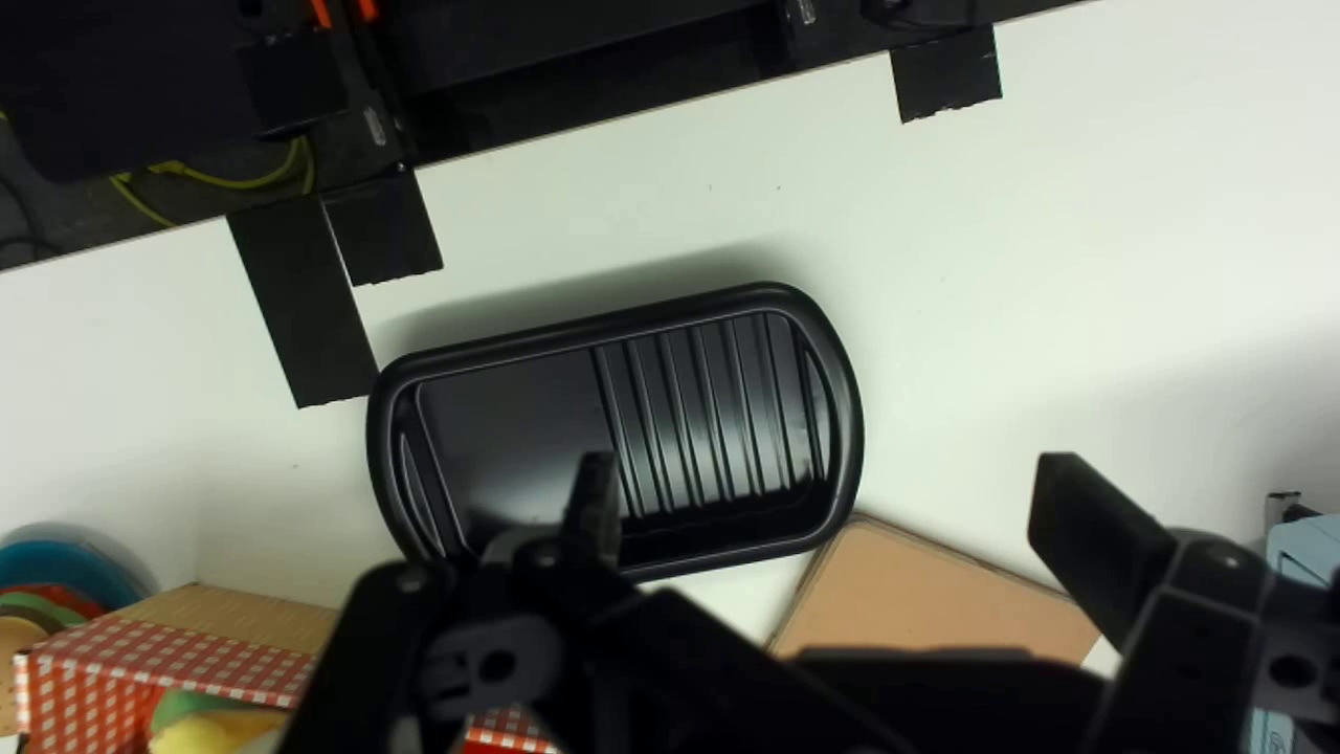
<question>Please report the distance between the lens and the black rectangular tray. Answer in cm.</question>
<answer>42.1 centimeters</answer>
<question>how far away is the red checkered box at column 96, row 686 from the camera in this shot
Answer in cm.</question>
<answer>39.4 centimeters</answer>
